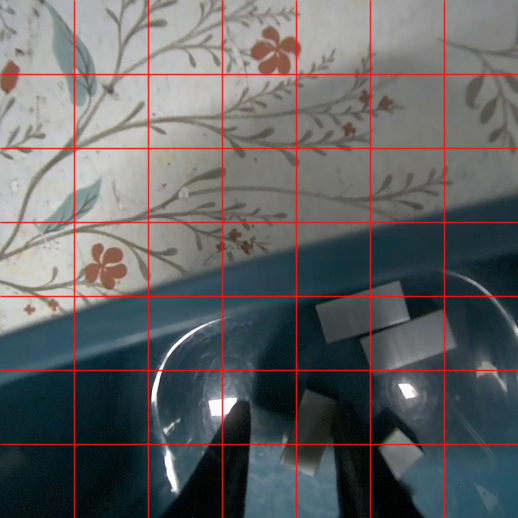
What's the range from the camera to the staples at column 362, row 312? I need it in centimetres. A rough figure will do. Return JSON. {"result_cm": 9}
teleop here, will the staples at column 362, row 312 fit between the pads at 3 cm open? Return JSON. {"result": true}
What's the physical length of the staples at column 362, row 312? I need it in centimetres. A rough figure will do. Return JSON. {"result_cm": 3}
